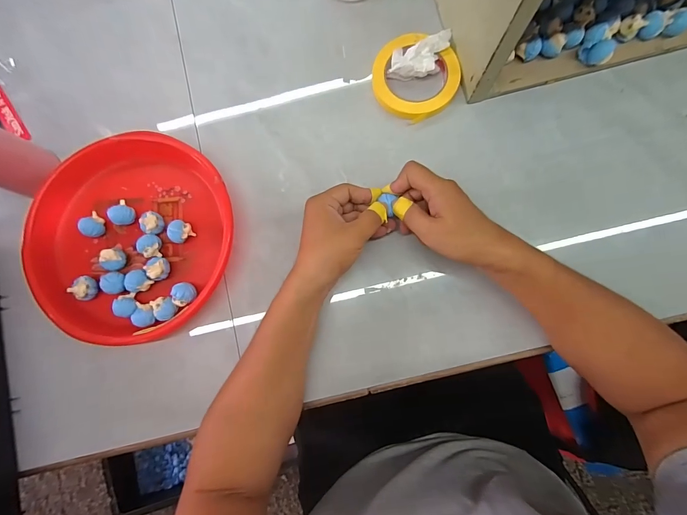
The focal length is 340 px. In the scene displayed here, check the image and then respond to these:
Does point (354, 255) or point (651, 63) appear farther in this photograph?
point (651, 63)

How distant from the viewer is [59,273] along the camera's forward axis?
1.407ft

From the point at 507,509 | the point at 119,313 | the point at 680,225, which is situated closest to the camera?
the point at 507,509

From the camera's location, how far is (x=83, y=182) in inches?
17.15

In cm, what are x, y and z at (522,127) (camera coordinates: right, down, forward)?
(22.1, -16.1, 42.4)

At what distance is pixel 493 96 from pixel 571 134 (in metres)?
0.104

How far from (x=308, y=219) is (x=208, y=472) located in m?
0.268

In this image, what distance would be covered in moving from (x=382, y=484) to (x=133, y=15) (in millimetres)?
698

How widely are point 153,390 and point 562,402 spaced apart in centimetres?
70.6

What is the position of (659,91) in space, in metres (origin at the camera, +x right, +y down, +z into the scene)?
(0.392, -0.207, 0.426)

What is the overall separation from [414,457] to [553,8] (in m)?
0.587

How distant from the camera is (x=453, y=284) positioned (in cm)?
41.2

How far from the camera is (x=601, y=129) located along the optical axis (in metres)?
0.422

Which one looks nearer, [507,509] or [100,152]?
[507,509]

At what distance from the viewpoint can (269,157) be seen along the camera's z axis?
45.0 cm

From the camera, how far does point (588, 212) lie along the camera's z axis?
1.351 ft

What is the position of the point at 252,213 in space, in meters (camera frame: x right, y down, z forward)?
(-0.116, -0.056, 0.437)

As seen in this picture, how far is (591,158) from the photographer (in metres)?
0.415

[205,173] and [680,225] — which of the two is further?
[680,225]

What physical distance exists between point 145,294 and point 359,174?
30.6 centimetres

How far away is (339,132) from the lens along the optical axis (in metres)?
0.449

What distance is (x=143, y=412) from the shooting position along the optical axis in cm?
43.9

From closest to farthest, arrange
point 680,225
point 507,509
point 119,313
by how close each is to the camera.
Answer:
1. point 507,509
2. point 119,313
3. point 680,225
